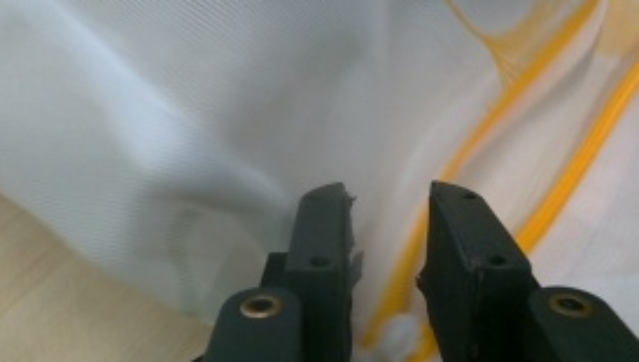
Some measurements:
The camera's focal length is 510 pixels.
[request] From the camera, how far is point column 360, row 351 (mm)? Answer in JSON.
[reply] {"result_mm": 105}
[request] Compute the depth of point column 155, row 339 in camera coordinates. (Unit: mm) Answer in JSON.
[reply] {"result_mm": 95}
[request] Point column 288, row 353 is how far from point column 199, row 204 (mm)? Answer in JSON.
[reply] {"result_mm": 55}
